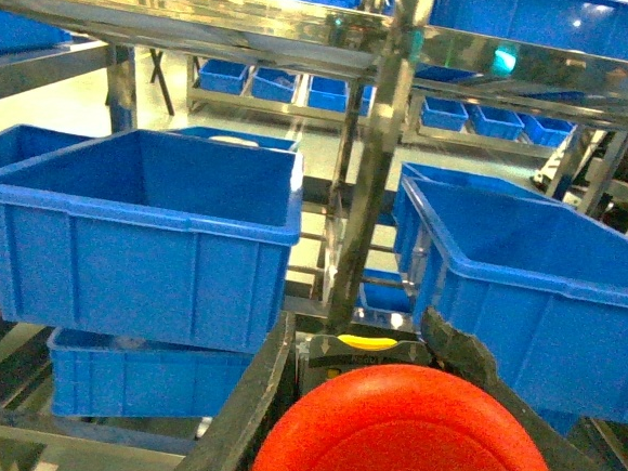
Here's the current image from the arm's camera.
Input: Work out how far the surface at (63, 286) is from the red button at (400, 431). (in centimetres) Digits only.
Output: 52.1
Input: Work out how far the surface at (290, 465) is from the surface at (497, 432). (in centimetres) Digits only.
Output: 2.9
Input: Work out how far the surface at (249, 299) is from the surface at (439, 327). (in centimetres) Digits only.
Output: 43.3
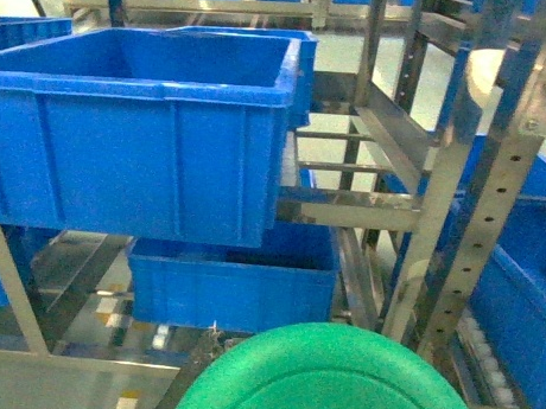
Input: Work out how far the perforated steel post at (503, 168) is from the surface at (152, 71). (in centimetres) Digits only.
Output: 61.8
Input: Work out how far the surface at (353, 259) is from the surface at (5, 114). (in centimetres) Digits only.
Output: 99.6
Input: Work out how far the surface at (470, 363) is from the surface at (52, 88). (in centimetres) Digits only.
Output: 81.2
